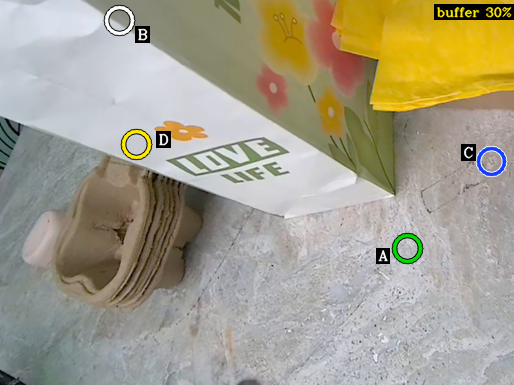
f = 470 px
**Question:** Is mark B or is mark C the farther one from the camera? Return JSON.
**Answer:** {"estimate": "mark C"}

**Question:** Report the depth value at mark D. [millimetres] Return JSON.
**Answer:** {"estimate_mm": 304}

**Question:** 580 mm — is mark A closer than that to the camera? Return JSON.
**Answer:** {"estimate": true}

